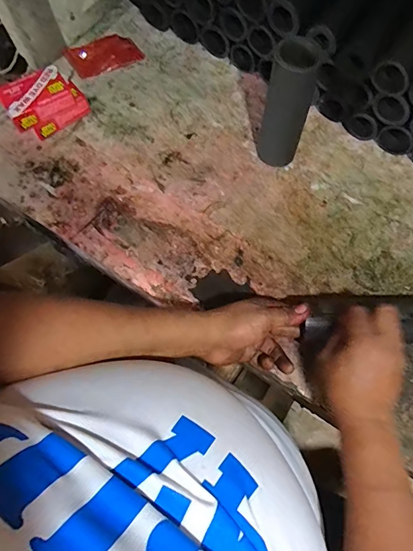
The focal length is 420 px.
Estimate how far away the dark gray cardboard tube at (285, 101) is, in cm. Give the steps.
Endpoints: (302, 37), (274, 166)
Real size ≈ 17.7 cm
Size in the image = √((302 - 274)² + (166 - 37)²) = 132 px
Depth = focal length × real size / size in the image = 420 × 17.7 / 132 = 56.3 cm
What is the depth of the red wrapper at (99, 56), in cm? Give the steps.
Endpoints: (71, 66), (136, 44)
Real size ≈ 11.4 cm
Size in the image = √((136 - 71)² + (66 - 44)²) = 69 px
Depth = focal length × real size / size in the image = 420 × 11.4 / 69 = 69.4 cm
